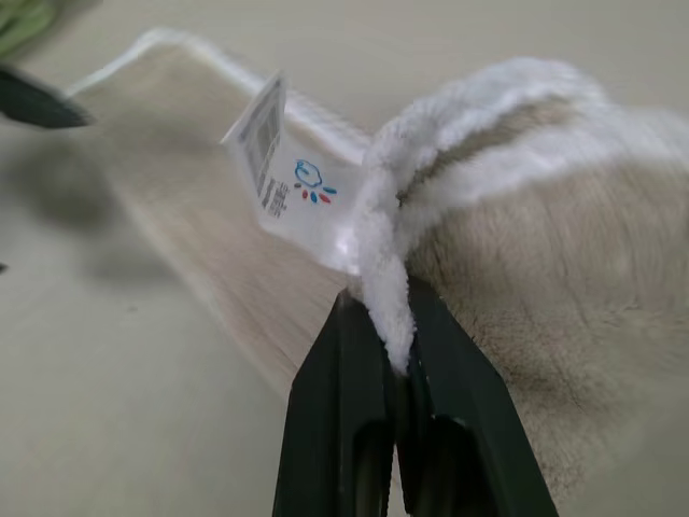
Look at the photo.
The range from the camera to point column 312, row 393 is 6 centimeters.
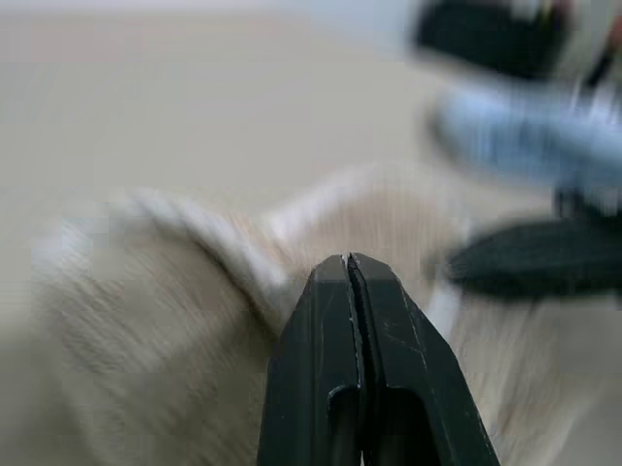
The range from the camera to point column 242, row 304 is 10 centimeters.
